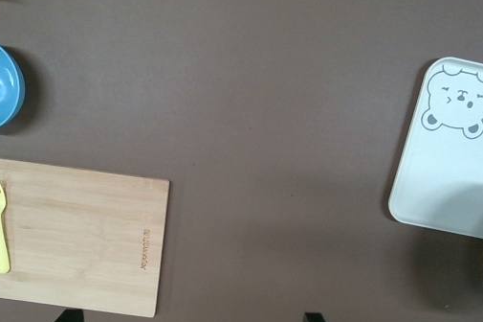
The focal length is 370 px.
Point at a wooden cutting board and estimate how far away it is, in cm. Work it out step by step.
Location: (85, 229)
Edge pixels: (50, 302), (67, 167)
Apparent size = √((67 - 50)² + (302 - 167)²) = 136 px
Real size ≈ 23.5 cm
Distance = focal length · real size / apparent size = 370 · 23.5 / 136 = 63.9 cm
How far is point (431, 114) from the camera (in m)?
0.583
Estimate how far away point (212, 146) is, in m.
0.594
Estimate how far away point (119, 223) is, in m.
0.604
